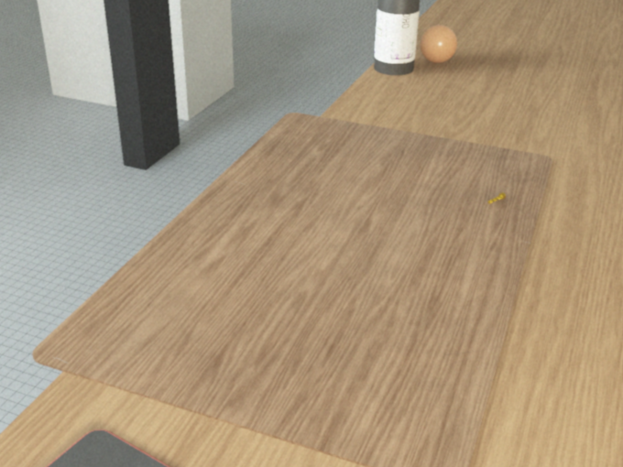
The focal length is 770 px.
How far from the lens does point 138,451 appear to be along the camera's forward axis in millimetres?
396

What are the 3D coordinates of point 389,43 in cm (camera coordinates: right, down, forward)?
(9.0, -21.8, 87.4)

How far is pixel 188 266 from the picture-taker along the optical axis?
0.551m

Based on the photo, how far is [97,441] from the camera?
40.1 cm

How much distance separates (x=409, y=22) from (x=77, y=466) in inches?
25.04

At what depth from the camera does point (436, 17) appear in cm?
109.6

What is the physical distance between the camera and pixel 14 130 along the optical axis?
261.1 centimetres

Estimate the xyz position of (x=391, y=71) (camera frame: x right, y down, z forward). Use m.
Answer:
(0.094, -0.189, 0.891)

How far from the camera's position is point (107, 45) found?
2.671m

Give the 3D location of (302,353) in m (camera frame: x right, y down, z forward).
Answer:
(-0.005, 0.074, 0.472)

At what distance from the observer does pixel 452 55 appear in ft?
3.020

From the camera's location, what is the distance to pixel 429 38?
90.7 cm

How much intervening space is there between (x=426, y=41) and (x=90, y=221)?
143.3 centimetres

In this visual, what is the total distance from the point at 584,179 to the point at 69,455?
49.2 cm

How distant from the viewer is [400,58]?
882 millimetres
